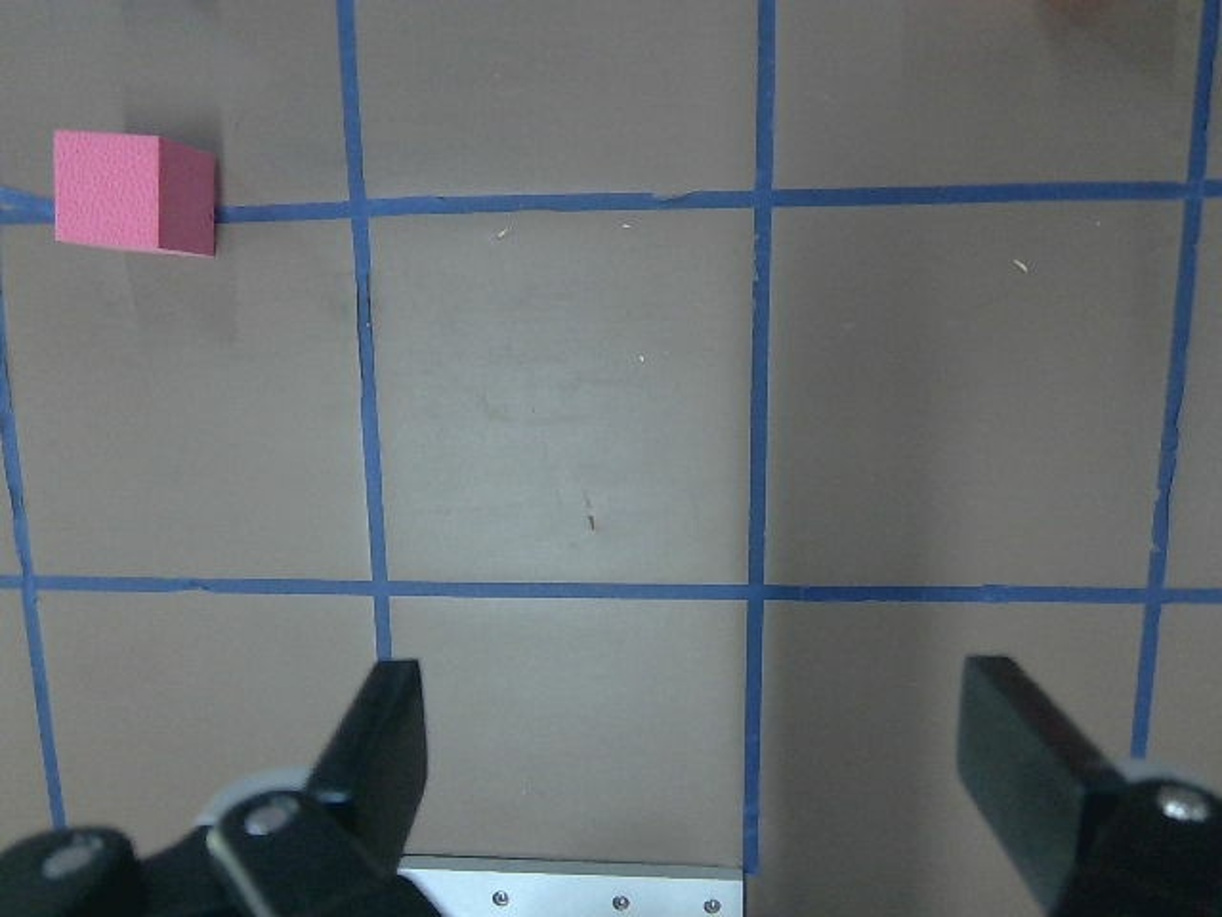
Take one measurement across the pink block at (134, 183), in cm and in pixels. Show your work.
True size ≈ 6.0 cm
Edge pixels: (130, 248), (138, 136)
Size in pixels = √((138 − 130)² + (248 − 136)²) = 112 px
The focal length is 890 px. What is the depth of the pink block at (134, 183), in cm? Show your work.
Depth = focal length × true size ÷ size in pixels = 890 × 6.0 ÷ 112 = 47.7 cm
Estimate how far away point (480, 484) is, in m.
0.558
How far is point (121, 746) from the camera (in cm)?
60.8
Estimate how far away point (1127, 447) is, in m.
0.527
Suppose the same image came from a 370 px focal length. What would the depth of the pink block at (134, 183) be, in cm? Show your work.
Depth = focal length × true size ÷ size in pixels = 370 × 6.0 ÷ 112 = 19.8 cm
